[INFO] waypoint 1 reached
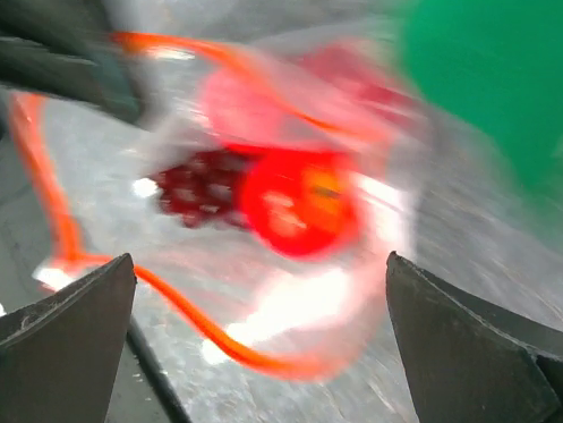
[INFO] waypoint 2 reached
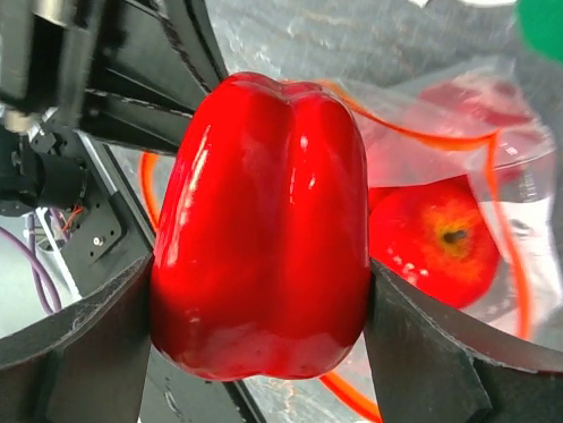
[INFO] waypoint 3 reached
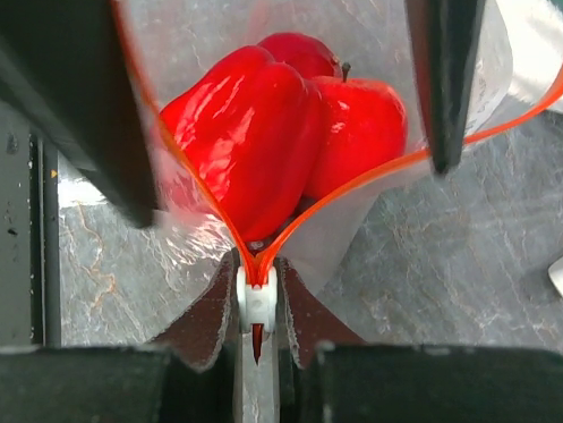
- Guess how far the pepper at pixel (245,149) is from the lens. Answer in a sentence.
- From where the picture was taken, the pepper at pixel (245,149) is about 18.8 centimetres away.
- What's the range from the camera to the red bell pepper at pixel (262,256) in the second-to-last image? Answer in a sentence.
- From where the picture was taken, the red bell pepper at pixel (262,256) in the second-to-last image is about 11.7 centimetres away.
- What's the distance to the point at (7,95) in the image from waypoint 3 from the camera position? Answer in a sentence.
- From where the picture was taken, the point at (7,95) in the image from waypoint 3 is about 8.4 centimetres away.
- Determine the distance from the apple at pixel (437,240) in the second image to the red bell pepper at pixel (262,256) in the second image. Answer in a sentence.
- Measured point to point, the apple at pixel (437,240) in the second image and the red bell pepper at pixel (262,256) in the second image are 15.7 centimetres apart.
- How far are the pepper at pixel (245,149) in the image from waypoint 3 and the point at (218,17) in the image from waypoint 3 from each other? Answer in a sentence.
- The distance from the pepper at pixel (245,149) in the image from waypoint 3 to the point at (218,17) in the image from waypoint 3 is 24.9 centimetres.
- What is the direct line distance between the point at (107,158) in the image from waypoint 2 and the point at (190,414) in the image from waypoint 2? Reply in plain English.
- Straight-line distance, the point at (107,158) in the image from waypoint 2 to the point at (190,414) in the image from waypoint 2: 30.1 centimetres.
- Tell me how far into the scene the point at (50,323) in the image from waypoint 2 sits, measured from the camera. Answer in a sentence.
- The camera depth at the point at (50,323) in the image from waypoint 2 is 9.0 centimetres.
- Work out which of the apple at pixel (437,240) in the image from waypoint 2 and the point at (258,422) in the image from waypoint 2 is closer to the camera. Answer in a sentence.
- Of the apple at pixel (437,240) in the image from waypoint 2 and the point at (258,422) in the image from waypoint 2, the one in front from the camera's view is the apple at pixel (437,240) in the image from waypoint 2.
